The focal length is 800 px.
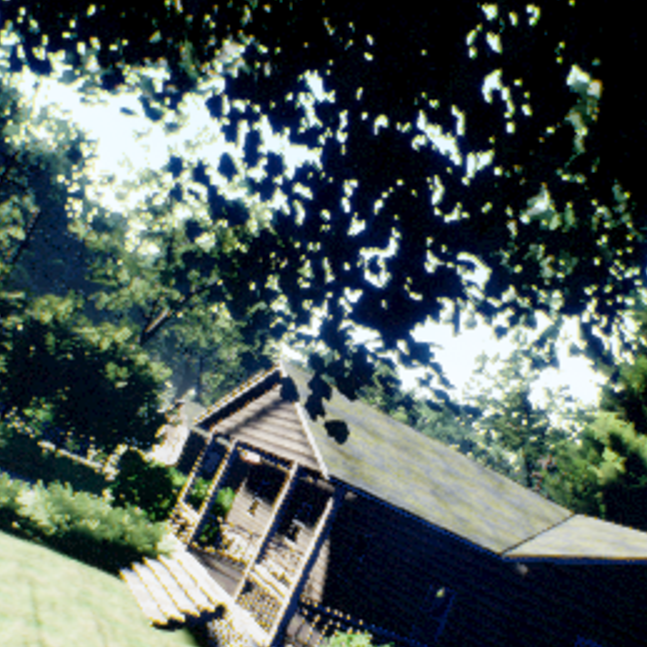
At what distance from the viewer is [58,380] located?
3272cm

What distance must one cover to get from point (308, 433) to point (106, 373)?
2005 cm

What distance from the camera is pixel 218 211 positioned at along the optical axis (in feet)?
23.4

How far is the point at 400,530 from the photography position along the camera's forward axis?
22.2 meters

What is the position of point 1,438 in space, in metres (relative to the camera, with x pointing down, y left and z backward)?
(4.84, 12.99, -32.76)

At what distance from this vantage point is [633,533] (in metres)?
21.0

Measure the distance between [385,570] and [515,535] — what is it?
5.25 metres

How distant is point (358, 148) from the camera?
6.11 m

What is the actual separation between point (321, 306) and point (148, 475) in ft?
98.1

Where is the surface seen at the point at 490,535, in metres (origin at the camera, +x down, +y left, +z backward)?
(4.67, -3.67, -16.80)

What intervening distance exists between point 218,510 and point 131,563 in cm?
1515

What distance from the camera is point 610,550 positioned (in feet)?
58.4

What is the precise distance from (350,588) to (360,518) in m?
2.36

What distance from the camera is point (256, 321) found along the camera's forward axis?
22.8 feet

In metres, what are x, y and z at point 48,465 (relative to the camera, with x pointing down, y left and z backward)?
(6.04, 11.25, -33.07)

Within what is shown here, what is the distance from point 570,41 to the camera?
4159 mm

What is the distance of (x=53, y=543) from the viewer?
2082cm
